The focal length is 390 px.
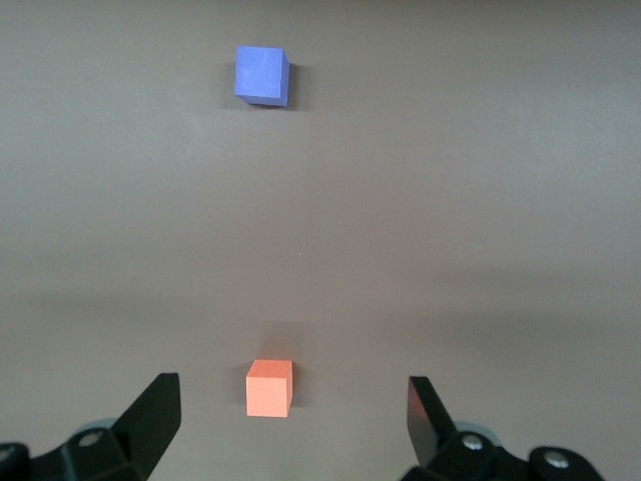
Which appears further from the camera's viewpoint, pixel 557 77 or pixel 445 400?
pixel 445 400

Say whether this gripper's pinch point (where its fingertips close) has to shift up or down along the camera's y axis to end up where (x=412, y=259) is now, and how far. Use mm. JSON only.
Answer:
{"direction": "up", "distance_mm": 34}

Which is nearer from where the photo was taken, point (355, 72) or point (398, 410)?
point (355, 72)

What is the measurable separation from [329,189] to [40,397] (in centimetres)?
60.2

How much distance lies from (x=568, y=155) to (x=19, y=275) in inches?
33.82

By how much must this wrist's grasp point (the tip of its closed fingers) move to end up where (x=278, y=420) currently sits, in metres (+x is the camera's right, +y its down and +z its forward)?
(-0.062, 0.235, 0.475)

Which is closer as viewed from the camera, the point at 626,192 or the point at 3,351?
the point at 626,192

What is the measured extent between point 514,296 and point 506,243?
8.3 centimetres

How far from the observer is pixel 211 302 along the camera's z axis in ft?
2.00

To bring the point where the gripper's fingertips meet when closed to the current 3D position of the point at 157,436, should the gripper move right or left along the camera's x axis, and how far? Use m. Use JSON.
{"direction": "left", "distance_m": 0.046}

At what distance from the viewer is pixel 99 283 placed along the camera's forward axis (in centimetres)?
61.4

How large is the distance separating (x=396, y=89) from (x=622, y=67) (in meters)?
0.31

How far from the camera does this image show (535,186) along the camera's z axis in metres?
0.56

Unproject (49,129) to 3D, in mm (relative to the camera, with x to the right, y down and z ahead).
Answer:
(-412, -169, 578)

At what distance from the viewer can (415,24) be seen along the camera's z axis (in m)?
0.53

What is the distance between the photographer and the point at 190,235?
0.59 metres

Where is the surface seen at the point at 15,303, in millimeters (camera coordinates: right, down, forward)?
(-502, 100, 627)

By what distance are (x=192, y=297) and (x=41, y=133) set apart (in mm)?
334

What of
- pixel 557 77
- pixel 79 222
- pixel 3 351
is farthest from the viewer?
pixel 3 351

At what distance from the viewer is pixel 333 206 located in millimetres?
575

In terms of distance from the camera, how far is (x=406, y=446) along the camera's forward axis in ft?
2.08

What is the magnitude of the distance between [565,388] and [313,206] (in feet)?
1.59

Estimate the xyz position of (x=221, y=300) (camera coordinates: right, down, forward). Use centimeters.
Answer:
(-15.9, 9.1, 60.8)

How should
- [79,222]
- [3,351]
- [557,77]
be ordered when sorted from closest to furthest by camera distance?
[557,77] → [79,222] → [3,351]

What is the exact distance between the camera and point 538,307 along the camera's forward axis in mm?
584

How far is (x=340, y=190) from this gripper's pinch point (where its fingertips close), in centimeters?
43.1

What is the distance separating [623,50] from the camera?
1.709ft
